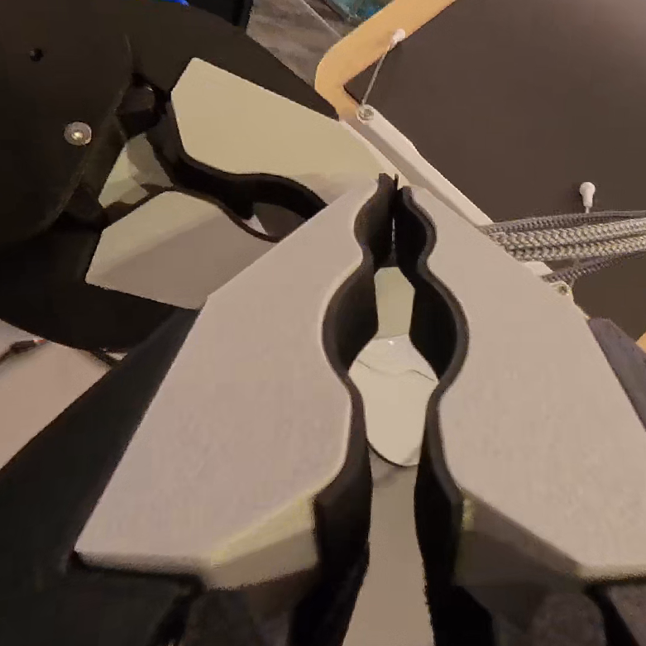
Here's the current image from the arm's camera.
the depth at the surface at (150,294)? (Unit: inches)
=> Looks like 6.2 inches.
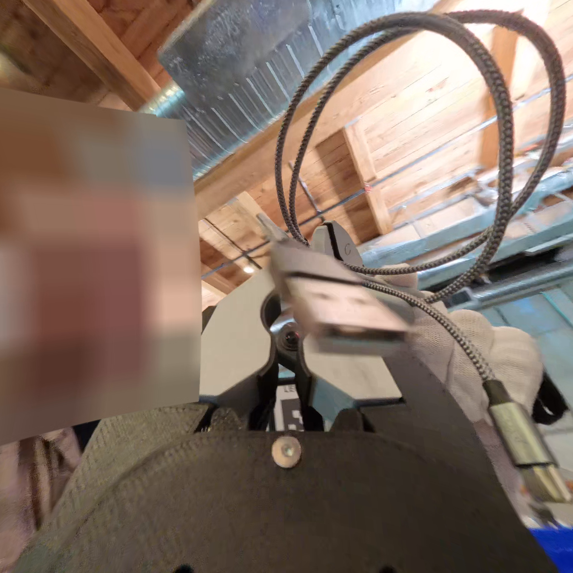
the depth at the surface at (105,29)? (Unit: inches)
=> Looks like 60.7 inches.
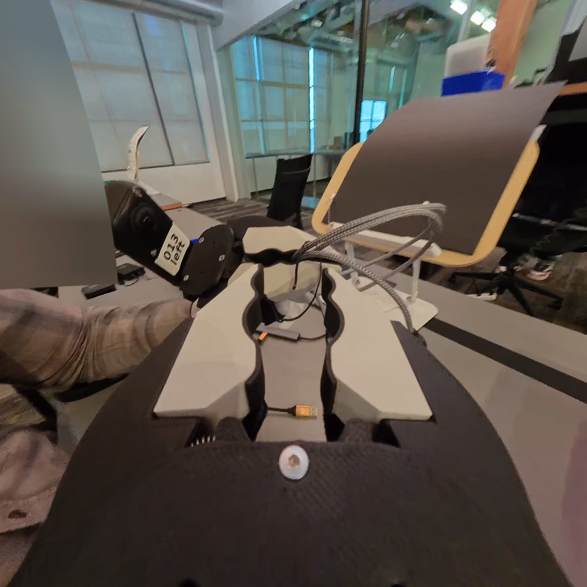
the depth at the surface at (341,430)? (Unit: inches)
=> Looks like 12.8 inches.
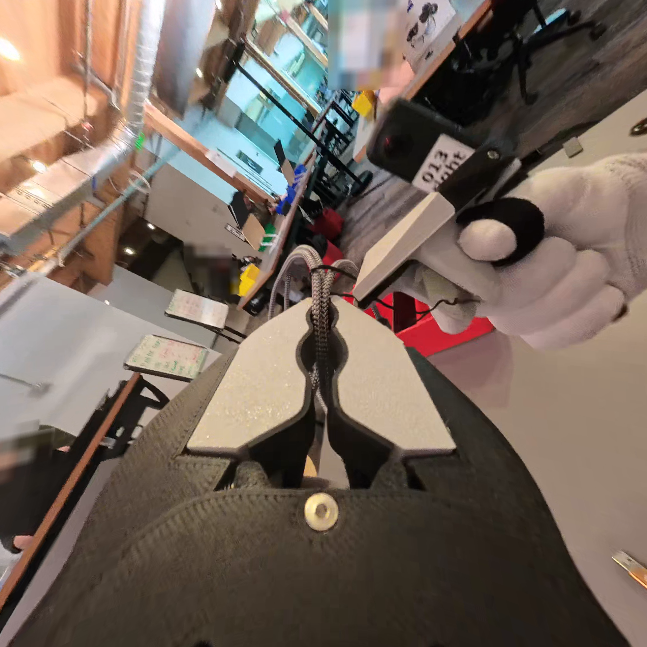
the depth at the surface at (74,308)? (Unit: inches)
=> Looks like 152.2 inches.
